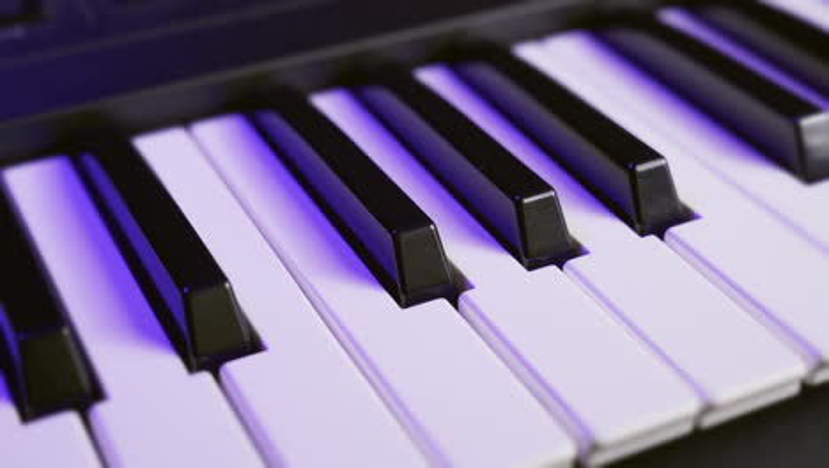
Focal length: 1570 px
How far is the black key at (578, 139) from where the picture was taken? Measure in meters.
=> 0.337 meters
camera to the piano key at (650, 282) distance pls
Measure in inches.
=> 11.7 inches
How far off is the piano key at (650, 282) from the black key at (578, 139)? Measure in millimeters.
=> 50 millimeters
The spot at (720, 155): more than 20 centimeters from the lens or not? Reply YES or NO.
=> YES
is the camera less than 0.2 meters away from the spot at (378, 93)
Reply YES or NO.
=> NO
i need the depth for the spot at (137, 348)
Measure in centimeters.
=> 29.0 centimeters
